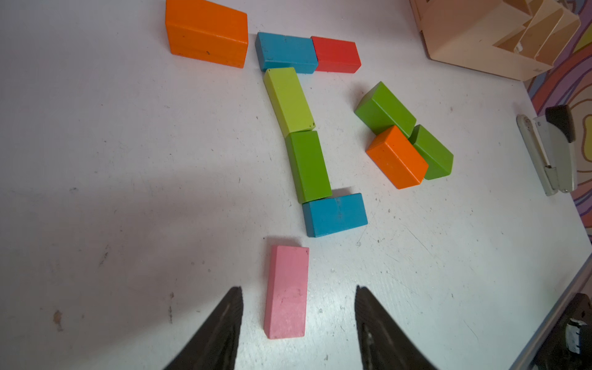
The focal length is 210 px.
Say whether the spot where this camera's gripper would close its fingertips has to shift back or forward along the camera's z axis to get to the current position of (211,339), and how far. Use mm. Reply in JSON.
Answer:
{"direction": "back", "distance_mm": 31}

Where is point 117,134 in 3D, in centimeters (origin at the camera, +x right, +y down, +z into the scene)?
(-12.7, -3.1, 14.6)

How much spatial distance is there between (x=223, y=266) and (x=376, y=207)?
16.1 centimetres

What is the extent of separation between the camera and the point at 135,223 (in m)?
0.140

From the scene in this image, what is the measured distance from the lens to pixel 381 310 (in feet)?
0.253

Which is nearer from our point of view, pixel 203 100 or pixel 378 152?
pixel 203 100

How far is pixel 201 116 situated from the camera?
172 mm

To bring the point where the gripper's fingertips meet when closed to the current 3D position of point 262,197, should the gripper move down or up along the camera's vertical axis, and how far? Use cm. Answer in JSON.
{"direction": "up", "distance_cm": 3.8}

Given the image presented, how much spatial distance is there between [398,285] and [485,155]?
274 millimetres

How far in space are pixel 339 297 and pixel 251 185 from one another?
0.402 feet

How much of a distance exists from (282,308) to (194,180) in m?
0.112

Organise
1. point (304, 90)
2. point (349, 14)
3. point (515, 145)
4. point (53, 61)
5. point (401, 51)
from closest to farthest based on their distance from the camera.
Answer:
point (53, 61) → point (304, 90) → point (349, 14) → point (401, 51) → point (515, 145)

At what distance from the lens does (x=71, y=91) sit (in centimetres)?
14.1

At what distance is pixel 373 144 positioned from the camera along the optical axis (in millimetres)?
232

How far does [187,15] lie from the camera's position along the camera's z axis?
154 mm

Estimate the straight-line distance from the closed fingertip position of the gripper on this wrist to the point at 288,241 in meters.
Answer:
0.084

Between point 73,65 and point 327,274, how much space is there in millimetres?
244

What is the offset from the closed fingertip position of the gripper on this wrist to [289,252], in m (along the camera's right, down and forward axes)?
(-0.006, 0.001, 0.067)

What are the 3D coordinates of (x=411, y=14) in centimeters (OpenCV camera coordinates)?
(18.6, -25.6, 33.6)

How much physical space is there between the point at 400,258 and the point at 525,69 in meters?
0.469

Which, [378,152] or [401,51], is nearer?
[378,152]

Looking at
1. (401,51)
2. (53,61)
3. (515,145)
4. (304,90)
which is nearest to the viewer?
(53,61)

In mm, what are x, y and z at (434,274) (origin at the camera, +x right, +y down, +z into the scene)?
(159, 100, 238)

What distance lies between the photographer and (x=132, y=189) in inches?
5.63

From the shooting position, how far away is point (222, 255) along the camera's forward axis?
157 mm

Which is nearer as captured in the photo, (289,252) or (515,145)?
(289,252)

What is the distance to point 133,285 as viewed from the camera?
13.3cm
